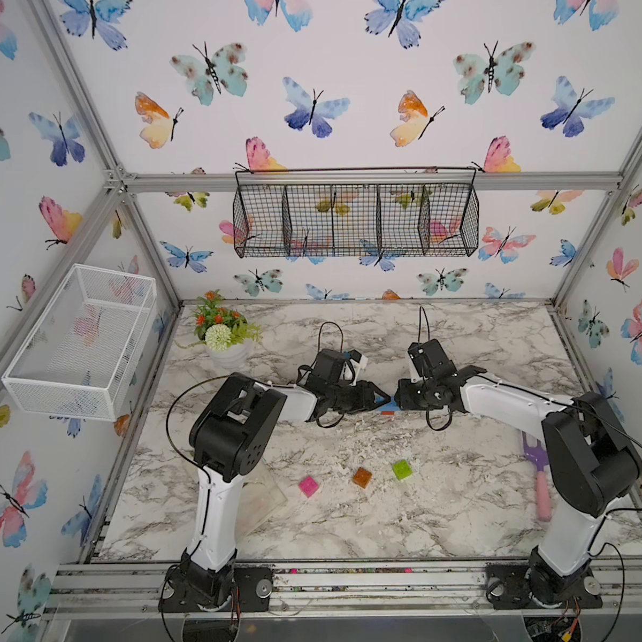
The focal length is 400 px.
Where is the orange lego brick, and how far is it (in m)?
(361, 477), 0.875 m
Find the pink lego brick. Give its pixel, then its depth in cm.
(308, 486), 86.3 cm
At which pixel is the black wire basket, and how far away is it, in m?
(353, 211), 0.991 m
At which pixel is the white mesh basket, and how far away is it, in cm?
(91, 335), 89.4 cm
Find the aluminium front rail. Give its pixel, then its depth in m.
(634, 590), 0.761 m
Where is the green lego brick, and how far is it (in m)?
(402, 470), 0.891 m
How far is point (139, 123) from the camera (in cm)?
86.6
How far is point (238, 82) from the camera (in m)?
0.81
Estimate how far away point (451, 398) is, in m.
0.70
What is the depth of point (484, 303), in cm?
123.9
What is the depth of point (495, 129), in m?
0.89
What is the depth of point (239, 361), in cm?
106.4
